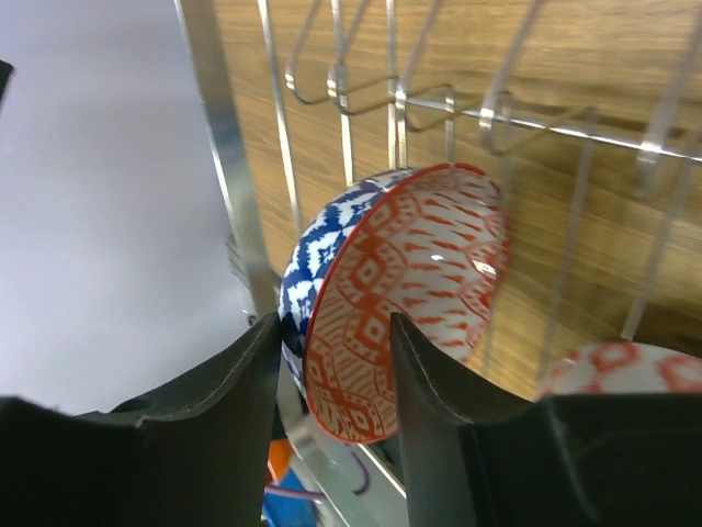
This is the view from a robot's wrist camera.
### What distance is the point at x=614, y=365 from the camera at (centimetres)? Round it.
15 centimetres

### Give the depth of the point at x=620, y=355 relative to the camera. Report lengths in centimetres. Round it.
15 centimetres

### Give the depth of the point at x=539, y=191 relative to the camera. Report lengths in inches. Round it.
8 inches

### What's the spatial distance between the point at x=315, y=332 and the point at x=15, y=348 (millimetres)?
616 millimetres

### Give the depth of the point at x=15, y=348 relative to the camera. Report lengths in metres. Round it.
0.56 metres

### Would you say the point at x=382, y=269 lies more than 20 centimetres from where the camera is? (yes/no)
No

